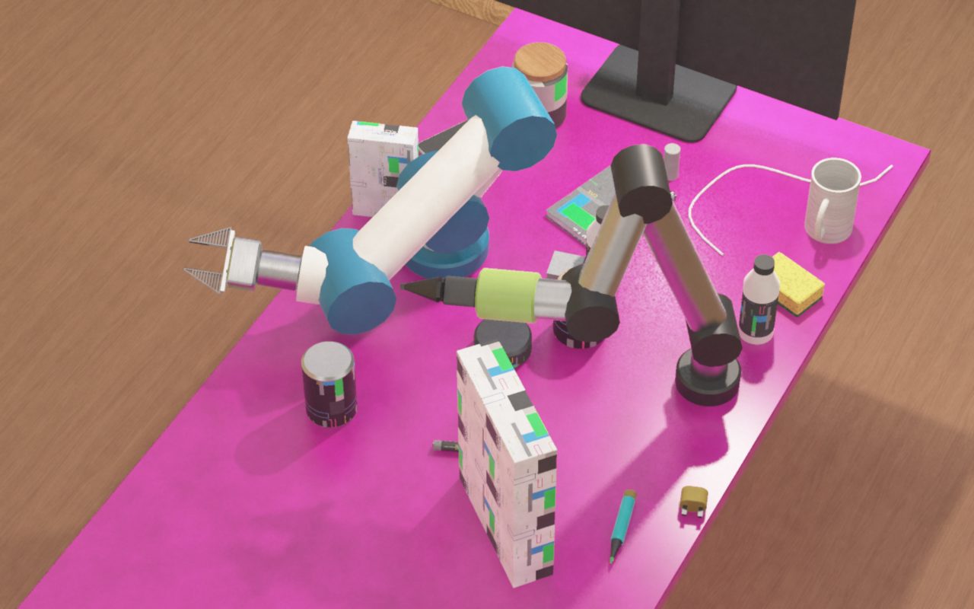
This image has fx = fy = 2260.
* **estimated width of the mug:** 0.07m.
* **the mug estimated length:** 0.13m.
